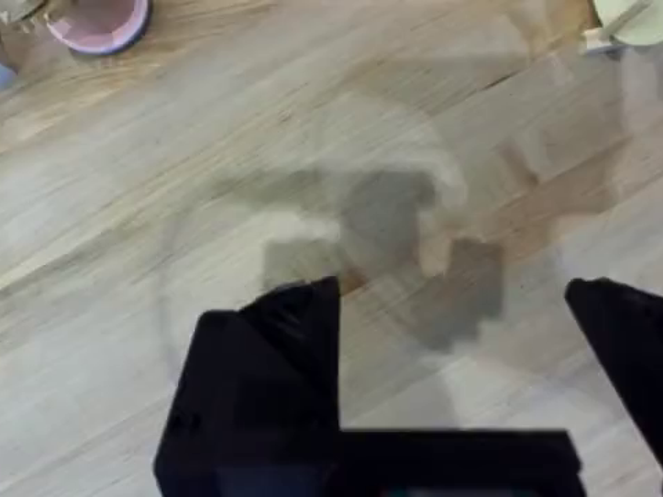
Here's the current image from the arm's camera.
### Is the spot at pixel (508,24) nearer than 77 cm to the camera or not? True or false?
true

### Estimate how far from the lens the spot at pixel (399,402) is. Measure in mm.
about 408 mm

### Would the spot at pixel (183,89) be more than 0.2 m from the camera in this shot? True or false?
true

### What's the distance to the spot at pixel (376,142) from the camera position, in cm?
about 40.5 cm

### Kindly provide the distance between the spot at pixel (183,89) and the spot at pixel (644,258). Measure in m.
about 0.400 m

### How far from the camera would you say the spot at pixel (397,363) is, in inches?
about 16.1 in

